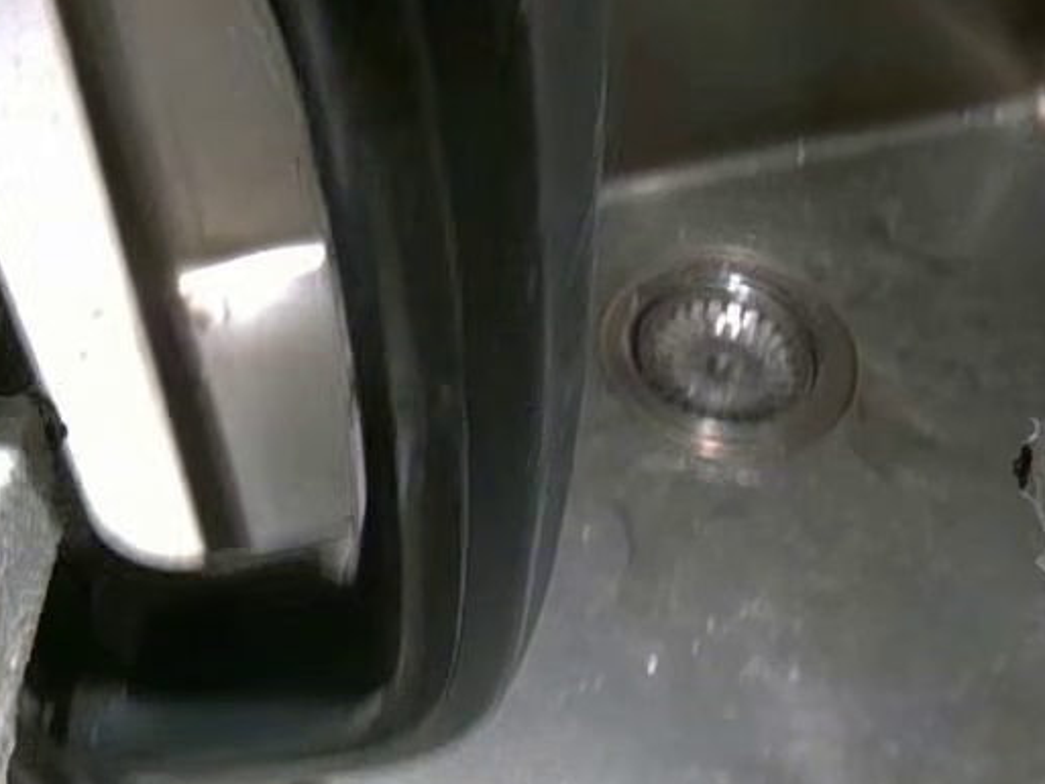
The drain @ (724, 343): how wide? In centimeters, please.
11.1 centimeters
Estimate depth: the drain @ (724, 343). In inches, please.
24.2 inches
